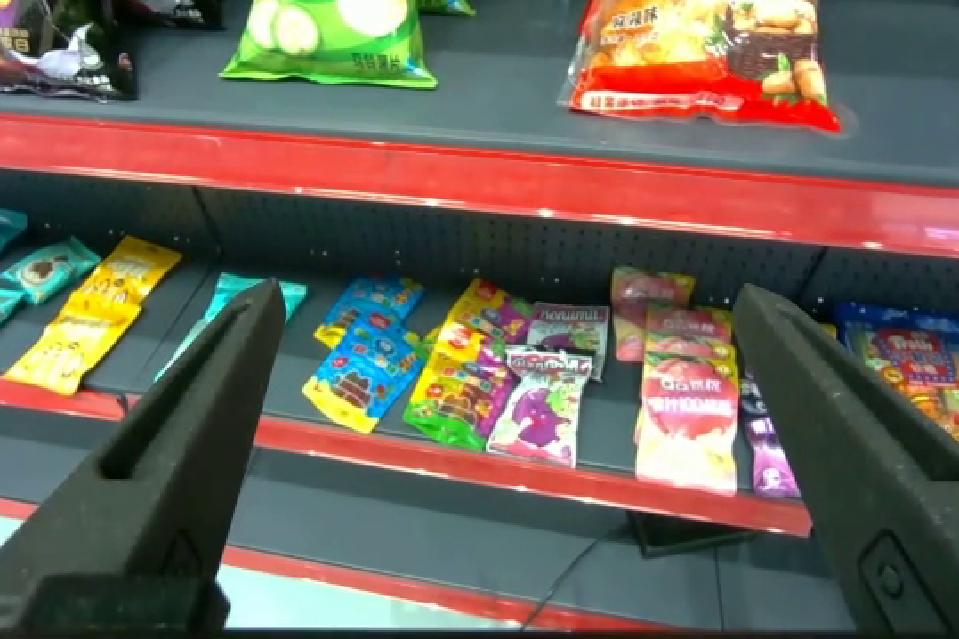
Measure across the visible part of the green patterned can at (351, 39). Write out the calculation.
Actual span ~ 13.5 cm
Edge pixels: (243, 34), (420, 43)
Apparent span = sqrt((420 - 243)**2 + (43 - 34)**2) = 177 px
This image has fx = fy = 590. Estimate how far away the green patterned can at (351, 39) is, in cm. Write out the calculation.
Distance = focal length * actual span / apparent span = 590 * 13.5 / 177 = 45.0 cm
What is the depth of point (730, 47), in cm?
38.0
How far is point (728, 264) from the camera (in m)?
0.791
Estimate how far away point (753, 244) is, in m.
0.760
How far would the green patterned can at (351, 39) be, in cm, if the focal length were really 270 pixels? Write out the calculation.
Distance = focal length * actual span / apparent span = 270 * 13.5 / 177 = 20.6 cm
